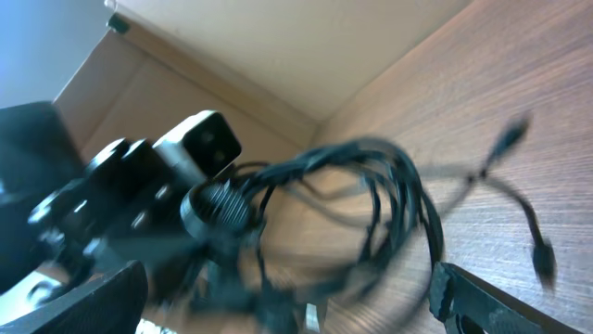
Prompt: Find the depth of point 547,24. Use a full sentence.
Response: The range from the camera to point 547,24 is 0.312 metres.

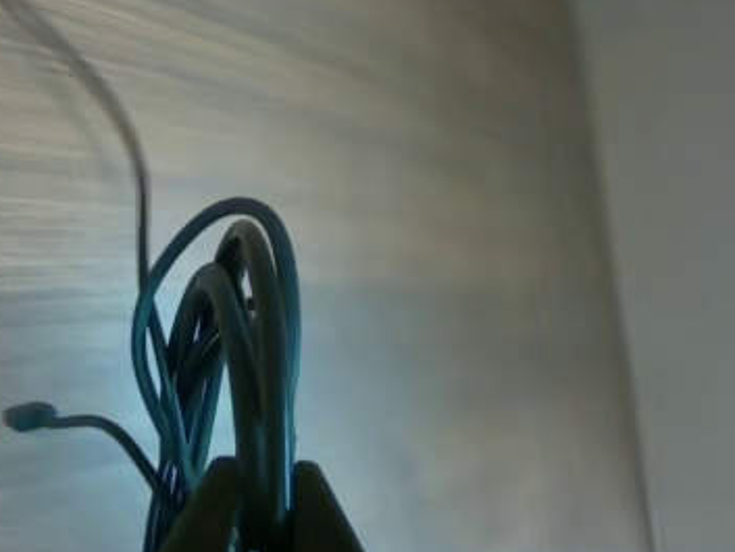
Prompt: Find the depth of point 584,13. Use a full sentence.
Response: The range from the camera to point 584,13 is 0.946 metres.

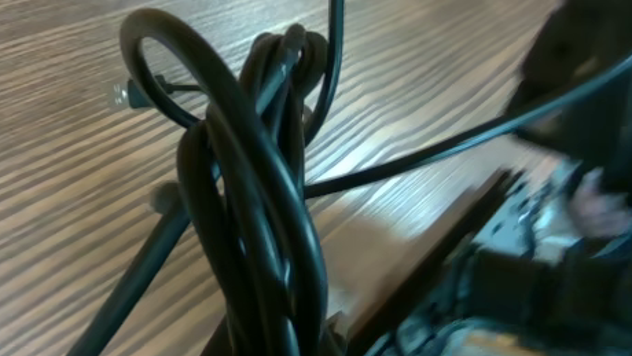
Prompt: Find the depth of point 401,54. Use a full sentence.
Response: The range from the camera to point 401,54 is 0.365 metres.

